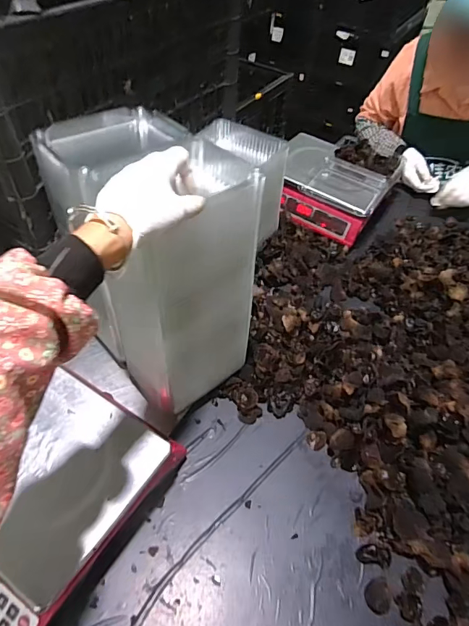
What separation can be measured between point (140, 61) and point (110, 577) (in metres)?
0.739

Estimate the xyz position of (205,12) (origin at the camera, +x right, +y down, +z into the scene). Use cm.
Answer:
(-5.0, -51.6, 71.8)

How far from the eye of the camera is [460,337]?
77.8 centimetres

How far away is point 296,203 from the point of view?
1003mm

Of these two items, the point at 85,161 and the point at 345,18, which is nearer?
the point at 85,161

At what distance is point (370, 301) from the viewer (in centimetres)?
88.9

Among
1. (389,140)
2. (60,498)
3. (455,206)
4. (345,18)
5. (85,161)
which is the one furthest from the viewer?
(345,18)

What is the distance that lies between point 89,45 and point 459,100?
36.24 inches

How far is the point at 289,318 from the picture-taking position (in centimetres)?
74.8

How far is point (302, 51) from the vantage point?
6.871ft

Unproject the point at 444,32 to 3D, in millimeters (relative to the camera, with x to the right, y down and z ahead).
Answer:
(470, -626, 932)

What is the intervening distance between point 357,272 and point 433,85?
55.6cm

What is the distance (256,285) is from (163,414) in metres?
0.319

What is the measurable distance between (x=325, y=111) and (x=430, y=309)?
176.2 centimetres

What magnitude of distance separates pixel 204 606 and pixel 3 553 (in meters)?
0.253

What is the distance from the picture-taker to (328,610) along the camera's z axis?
54.0 centimetres

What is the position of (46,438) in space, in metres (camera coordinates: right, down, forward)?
(-0.250, 0.167, 0.556)

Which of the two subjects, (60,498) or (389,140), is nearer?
(60,498)

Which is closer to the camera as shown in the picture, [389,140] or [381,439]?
[381,439]

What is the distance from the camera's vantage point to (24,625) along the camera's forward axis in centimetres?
46.0

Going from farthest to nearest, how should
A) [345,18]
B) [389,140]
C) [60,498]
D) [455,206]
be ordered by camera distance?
1. [345,18]
2. [389,140]
3. [455,206]
4. [60,498]

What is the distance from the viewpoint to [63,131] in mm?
566

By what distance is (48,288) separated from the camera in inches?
10.75
